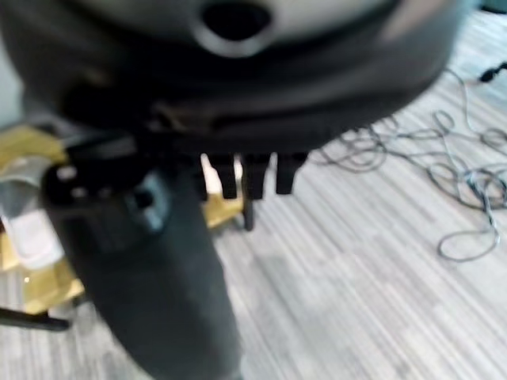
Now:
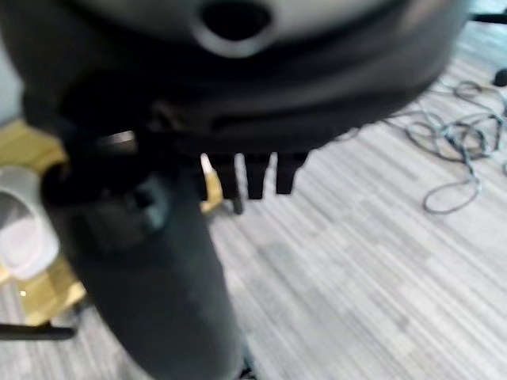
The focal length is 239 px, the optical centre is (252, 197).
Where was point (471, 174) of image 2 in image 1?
[490, 224]
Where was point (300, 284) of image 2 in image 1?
[301, 312]
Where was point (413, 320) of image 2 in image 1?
[413, 368]
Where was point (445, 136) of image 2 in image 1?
[467, 181]
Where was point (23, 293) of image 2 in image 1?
[27, 279]
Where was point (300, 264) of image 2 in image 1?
[304, 291]
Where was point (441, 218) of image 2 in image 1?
[455, 265]
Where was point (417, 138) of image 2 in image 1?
[439, 179]
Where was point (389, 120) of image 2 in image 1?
[412, 158]
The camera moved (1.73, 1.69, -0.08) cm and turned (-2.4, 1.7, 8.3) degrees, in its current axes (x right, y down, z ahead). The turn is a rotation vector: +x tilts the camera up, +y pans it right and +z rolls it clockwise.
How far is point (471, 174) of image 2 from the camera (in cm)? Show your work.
Match in image 1: (490, 224)
Lens distortion: small
Corrected for the turn = (490, 224) rotated by (2.4, -1.7, -8.3) degrees = (477, 180)
Shift in x = 477 - 471 = 6 px, too small to triangulate
Depth by eye ≈ 65.2 cm
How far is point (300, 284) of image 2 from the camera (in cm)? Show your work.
Match in image 1: (301, 312)
Lens distortion: small
Corrected for the turn = (301, 312) rotated by (2.4, -1.7, -8.3) degrees = (308, 292)
Shift in x = 308 - 300 = 8 px, too small to triangulate
Depth by eye ≈ 55.8 cm
